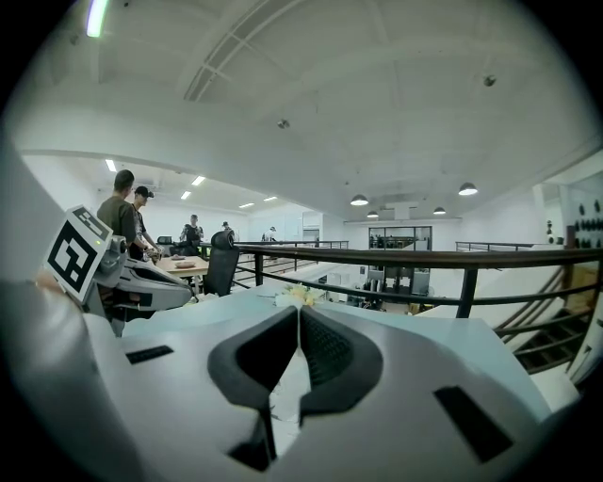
Seen from the camera, the point at (227,152) lies at a depth of 2.17 m.
The camera is separated from the point at (236,317) by 0.49 m.
Along the camera's viewing axis, the point at (364,230) is 5.96 m out.
From where the picture was taken, the point at (305,134) is about 2.86 m away.
The range offset of the point at (378,181) beyond the point at (276,153) is 1.48 m.
As the crow flies, the point at (236,317) to the point at (227,152) is 2.74 m.
Taking depth into account, the point at (187,148) and the point at (276,153) are 1.93 m apart.
